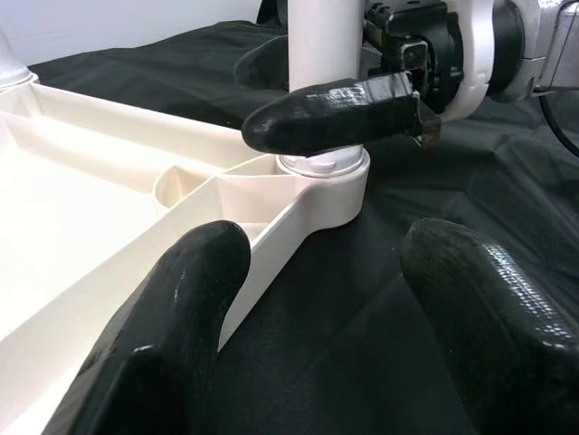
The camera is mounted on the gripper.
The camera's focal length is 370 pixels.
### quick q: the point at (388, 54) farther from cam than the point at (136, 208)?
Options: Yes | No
No

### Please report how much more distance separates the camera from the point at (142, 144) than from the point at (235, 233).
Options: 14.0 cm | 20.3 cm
20.3 cm

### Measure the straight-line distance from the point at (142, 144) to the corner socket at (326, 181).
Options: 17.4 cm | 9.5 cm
17.4 cm

